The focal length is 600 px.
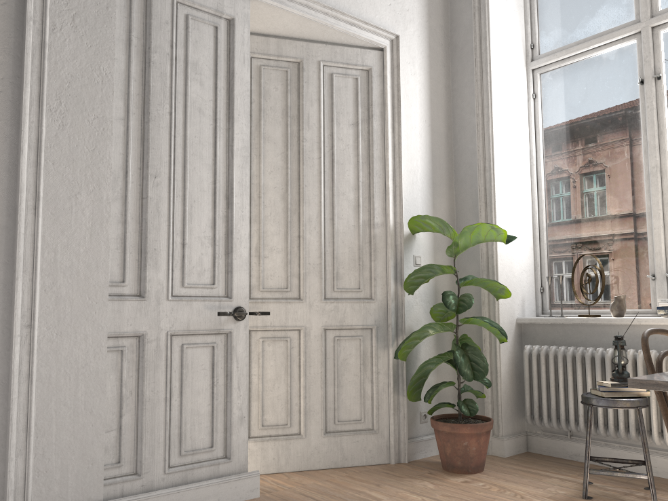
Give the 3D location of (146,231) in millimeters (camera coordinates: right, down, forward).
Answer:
(-938, -93, 3002)

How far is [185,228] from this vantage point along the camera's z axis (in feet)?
10.4

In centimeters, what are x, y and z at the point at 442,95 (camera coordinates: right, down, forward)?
(82, -117, 457)

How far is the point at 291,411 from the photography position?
3794 millimetres

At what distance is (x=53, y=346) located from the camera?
266 centimetres

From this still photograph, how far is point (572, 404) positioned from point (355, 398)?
1.39 metres

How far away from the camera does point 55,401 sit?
2651mm

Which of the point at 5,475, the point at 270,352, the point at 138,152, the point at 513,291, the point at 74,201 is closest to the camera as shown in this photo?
the point at 5,475

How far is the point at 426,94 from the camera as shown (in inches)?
175

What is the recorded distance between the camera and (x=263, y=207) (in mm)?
3874

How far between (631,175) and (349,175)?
1.90m

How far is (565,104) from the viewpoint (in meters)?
4.46

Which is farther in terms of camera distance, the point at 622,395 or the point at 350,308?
the point at 350,308

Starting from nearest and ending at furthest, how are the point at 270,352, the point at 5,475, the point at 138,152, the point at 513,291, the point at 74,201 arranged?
the point at 5,475 → the point at 74,201 → the point at 138,152 → the point at 270,352 → the point at 513,291

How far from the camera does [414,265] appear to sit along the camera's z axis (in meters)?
4.21

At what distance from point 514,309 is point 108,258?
2.80m

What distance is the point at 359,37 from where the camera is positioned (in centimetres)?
405

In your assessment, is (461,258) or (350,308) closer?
(350,308)

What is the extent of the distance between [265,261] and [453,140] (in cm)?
180

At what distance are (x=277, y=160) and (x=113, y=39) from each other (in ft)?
4.22

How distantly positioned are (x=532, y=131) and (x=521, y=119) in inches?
5.4

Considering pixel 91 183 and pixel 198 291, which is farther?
pixel 198 291

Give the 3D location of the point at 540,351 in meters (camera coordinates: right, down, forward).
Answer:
(1.39, 0.68, 4.03)
